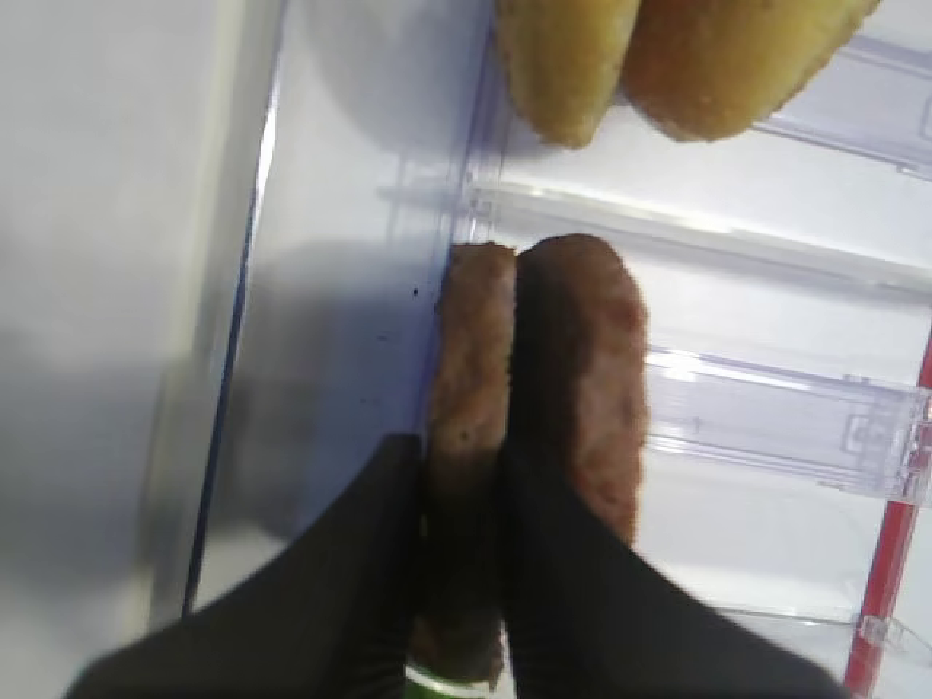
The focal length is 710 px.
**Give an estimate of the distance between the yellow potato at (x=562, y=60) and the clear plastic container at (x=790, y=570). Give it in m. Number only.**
0.195

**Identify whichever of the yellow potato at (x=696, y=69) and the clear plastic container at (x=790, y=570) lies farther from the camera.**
clear plastic container

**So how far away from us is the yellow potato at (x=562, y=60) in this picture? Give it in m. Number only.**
0.134

